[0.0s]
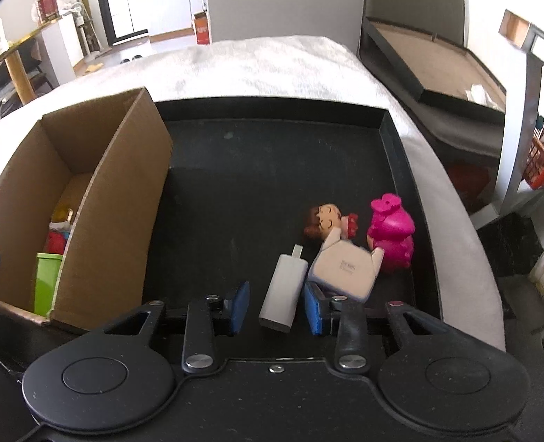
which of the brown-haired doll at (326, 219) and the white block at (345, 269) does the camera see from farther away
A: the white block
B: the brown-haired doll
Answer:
B
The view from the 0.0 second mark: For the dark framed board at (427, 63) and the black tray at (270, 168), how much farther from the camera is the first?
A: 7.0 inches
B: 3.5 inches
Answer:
A
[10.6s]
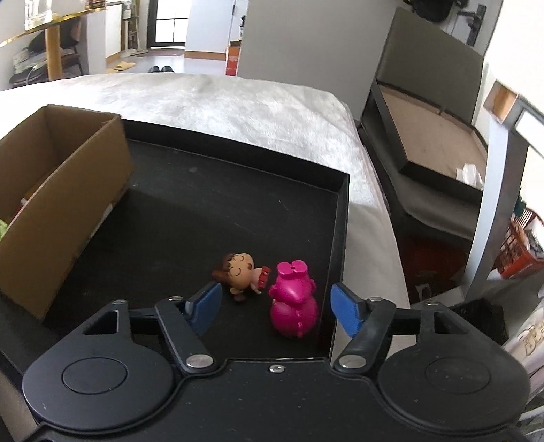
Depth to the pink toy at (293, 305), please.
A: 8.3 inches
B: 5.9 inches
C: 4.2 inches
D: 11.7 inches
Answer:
B
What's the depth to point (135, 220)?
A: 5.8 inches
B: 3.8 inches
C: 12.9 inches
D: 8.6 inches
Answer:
D
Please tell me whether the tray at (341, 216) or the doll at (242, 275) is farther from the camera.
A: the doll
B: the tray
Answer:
B
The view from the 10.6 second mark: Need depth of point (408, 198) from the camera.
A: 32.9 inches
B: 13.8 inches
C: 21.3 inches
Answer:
B
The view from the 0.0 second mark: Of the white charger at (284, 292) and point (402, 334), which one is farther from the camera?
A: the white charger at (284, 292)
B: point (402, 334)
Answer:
A
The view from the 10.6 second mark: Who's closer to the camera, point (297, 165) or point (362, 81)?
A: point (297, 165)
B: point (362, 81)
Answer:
A
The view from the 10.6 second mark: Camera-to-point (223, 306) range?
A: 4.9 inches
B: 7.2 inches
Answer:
B
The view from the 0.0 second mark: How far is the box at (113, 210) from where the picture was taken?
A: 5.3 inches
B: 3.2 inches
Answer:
A
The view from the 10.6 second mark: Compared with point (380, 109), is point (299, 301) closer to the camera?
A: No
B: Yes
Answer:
B
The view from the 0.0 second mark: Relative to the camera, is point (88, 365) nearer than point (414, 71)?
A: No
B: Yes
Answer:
B
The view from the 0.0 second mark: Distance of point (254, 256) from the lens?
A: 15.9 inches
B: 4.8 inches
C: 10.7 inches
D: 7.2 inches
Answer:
D
